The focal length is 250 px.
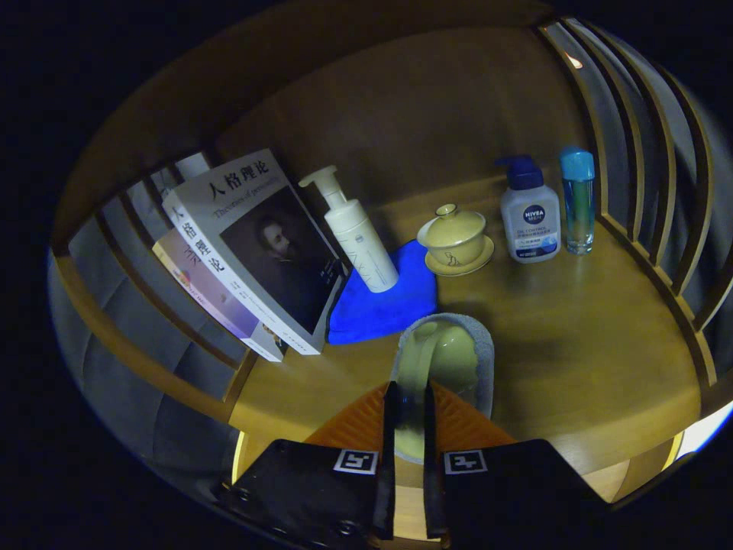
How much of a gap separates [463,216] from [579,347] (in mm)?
197

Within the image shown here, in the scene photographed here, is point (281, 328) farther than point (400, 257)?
No

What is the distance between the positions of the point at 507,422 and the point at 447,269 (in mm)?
193

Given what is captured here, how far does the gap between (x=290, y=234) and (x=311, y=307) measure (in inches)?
4.10

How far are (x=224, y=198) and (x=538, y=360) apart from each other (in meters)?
0.333

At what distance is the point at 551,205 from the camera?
0.185m

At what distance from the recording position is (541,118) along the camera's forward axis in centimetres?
18.3

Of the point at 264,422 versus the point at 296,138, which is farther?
the point at 296,138

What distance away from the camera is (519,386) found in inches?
5.78

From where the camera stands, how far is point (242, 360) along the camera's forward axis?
1.043ft

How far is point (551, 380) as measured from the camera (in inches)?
5.29

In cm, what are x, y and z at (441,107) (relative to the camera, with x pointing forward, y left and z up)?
(22.0, -7.4, 22.8)

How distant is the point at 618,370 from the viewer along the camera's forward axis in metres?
0.102

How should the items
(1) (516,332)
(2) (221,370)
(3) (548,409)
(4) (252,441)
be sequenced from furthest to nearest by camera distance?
(2) (221,370)
(4) (252,441)
(1) (516,332)
(3) (548,409)

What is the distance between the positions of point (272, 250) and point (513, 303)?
260 millimetres

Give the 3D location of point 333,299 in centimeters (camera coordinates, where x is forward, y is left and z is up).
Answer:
(33.3, 4.5, -3.6)

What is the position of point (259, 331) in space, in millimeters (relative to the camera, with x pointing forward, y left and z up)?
(290, 137, -78)

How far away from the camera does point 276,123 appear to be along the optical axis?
0.278 m

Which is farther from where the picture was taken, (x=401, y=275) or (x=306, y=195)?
(x=306, y=195)

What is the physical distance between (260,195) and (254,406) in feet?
0.956

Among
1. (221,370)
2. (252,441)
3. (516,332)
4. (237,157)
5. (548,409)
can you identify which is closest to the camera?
(548,409)

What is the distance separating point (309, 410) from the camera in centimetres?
22.2

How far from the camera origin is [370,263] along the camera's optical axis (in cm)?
27.8
